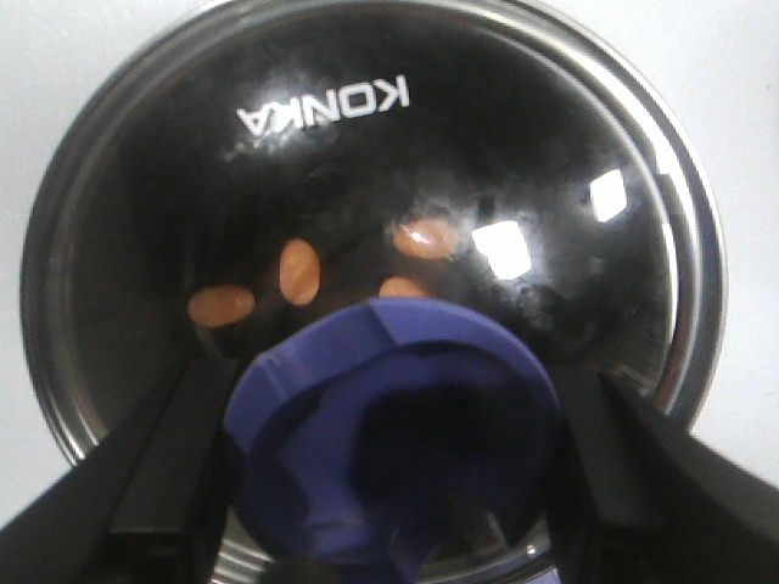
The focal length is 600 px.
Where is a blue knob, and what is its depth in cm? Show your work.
Pixel: (390, 443)
Edge pixels: (233, 503), (549, 379)
Apparent size = √((549 - 233)² + (503 - 379)²) = 339 px
Real size ≈ 5.3 cm
Distance = focal length · real size / apparent size = 600 · 5.3 / 339 = 9.4 cm
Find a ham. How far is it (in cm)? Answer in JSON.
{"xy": [297, 269], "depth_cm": 23.6}
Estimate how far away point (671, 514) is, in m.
0.078
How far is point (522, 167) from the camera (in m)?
0.200
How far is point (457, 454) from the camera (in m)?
0.097
